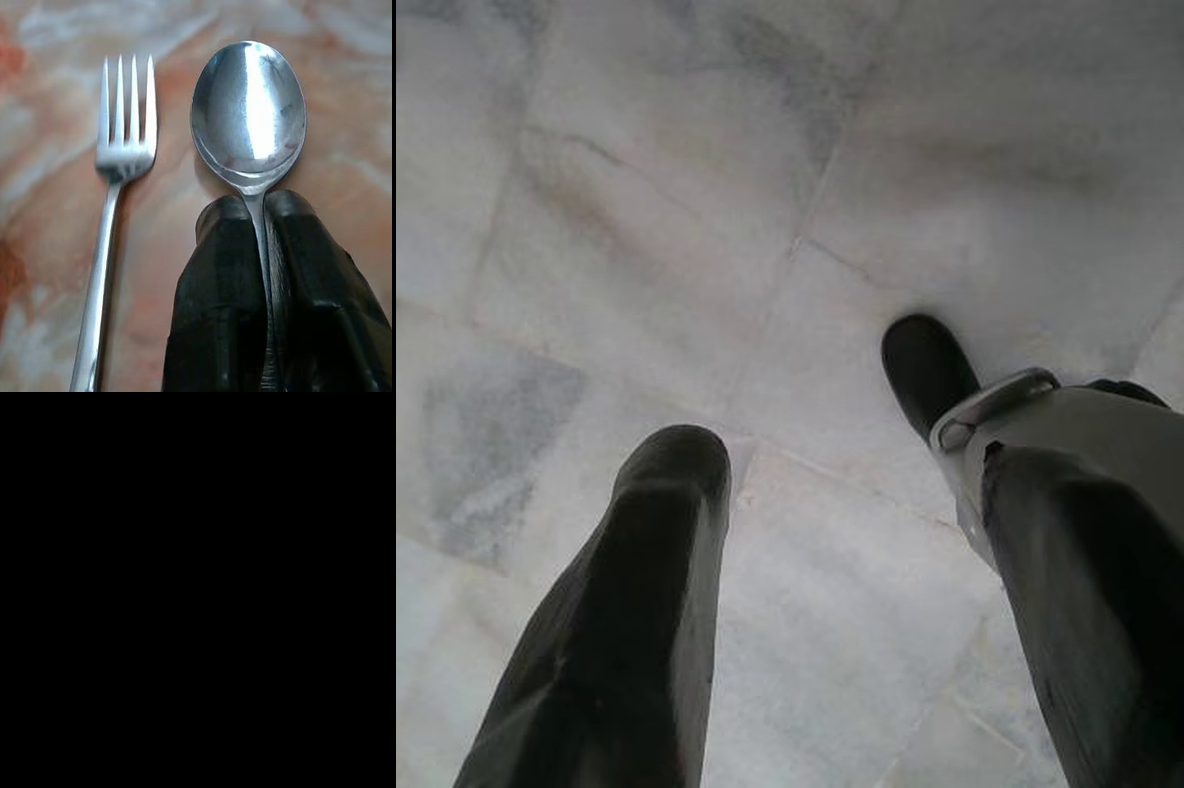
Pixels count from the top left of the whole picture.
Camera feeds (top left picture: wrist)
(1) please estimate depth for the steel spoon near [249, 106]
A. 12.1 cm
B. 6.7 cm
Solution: A
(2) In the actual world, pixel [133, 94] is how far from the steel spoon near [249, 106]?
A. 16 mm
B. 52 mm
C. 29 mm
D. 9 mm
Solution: B
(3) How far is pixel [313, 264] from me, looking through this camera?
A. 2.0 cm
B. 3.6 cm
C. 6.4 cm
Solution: C
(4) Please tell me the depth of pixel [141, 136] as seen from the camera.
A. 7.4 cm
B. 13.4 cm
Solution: B
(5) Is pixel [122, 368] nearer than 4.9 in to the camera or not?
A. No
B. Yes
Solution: B
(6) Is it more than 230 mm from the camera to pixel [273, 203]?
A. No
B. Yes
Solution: A
